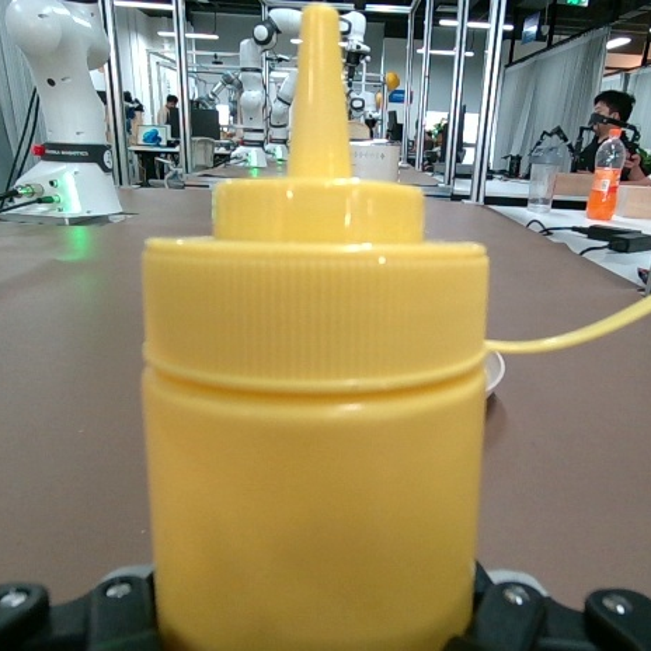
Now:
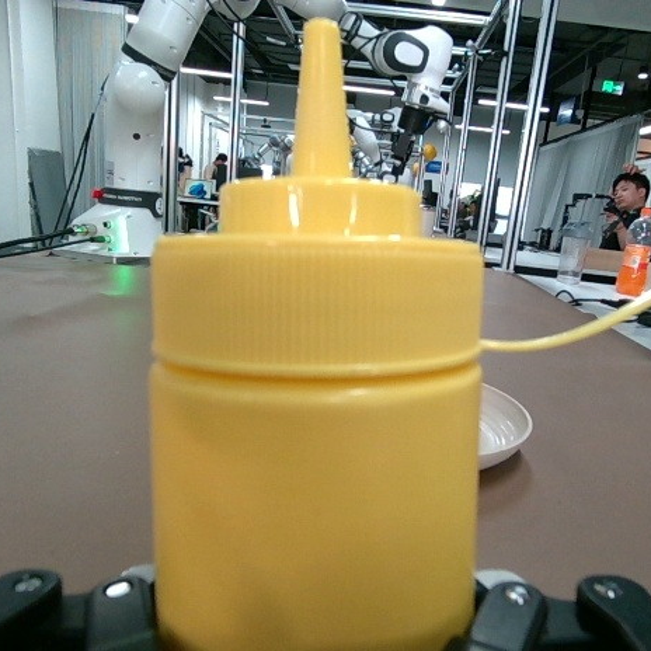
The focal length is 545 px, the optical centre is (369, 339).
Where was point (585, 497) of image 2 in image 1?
[559, 436]
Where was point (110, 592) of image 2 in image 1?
on the gripper
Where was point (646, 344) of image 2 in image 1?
[616, 270]
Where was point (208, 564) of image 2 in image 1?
moved
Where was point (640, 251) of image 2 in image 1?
[609, 174]
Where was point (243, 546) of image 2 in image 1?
moved
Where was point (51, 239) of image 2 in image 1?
out of view
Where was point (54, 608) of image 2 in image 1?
on the gripper
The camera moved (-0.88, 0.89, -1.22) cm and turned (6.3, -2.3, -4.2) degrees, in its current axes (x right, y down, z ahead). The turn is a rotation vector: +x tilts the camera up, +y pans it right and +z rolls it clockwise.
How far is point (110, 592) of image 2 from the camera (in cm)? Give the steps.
Same point in image 1: it moves with the camera, so can't triangulate
Depth by eye ~ 10.5 cm
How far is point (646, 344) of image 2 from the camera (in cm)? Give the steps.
Same point in image 1: (616, 270)
Lens distortion: small
Corrected for the turn = (616, 270) rotated by (-6.3, 2.3, 4.2) degrees = (644, 349)
Disparity in y = 349 - 344 = 5 px, too small to triangulate
Depth by eye ~ 90.3 cm
